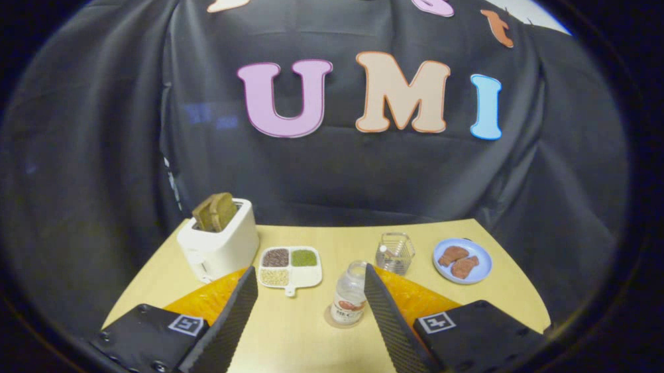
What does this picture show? A gripper reaches over a light wooden table holding a toaster, a sectioned dish, a clear bottle, a glass container and a plate of brown food, with colorful letters on a dark cloth behind.
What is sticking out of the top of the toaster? Slices of bread are sticking out of the toaster.
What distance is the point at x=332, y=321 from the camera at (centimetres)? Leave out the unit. 35.9
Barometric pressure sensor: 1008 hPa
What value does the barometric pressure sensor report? 1008 hPa
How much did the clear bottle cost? The photo can't tell us that.
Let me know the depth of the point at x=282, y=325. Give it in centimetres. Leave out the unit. 34.0
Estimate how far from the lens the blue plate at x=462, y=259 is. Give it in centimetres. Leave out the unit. 51.4
